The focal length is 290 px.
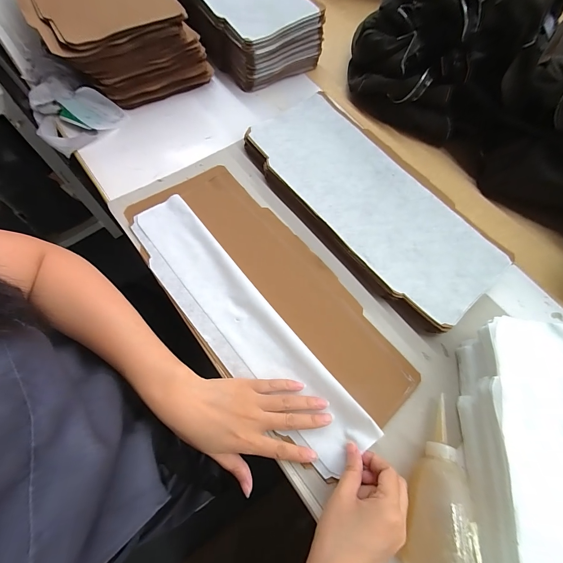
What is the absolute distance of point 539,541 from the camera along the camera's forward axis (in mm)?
259

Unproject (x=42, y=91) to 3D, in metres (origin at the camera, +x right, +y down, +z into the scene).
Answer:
(-0.365, -0.291, 0.437)

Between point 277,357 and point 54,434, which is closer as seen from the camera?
point 54,434

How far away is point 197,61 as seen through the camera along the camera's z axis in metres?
0.50

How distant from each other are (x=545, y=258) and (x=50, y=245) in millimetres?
699

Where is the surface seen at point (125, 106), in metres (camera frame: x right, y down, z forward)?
(-0.269, -0.301, 0.492)

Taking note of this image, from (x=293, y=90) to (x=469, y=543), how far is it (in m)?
0.67

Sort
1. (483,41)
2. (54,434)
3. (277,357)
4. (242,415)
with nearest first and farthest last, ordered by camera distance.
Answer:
(54,434) < (242,415) < (277,357) < (483,41)

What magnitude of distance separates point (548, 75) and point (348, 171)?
0.978ft

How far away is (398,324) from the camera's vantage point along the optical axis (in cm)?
40.2

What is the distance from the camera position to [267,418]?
31.5cm

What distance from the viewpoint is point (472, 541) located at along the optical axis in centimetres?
26.1

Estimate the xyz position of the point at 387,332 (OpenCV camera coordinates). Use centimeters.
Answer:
(14.9, 7.1, 39.9)

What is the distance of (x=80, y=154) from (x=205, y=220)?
0.22 meters

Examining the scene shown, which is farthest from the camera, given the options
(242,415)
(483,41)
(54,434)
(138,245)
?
(483,41)

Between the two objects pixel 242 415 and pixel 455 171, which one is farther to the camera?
pixel 455 171

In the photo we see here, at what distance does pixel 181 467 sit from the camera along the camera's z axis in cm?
38.0

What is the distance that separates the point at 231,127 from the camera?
1.642 feet

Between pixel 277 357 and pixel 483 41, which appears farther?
pixel 483 41

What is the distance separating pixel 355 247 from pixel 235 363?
230 mm

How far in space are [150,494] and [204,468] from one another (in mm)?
181

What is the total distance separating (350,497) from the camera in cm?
27.4

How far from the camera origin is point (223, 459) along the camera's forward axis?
0.996 ft
